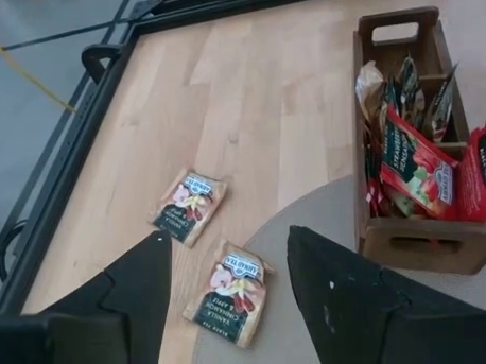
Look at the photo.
Relative to my gripper, is the slatted wooden tray at x=426, y=230 on the left or the right? Tell me briefly.

Pretty sure it's right.

fingertips to the slatted wooden tray at x=426, y=230, forward component along the gripper's axis only? (in centimeters) Tell me briefly.

Around 8.7 centimetres forward.

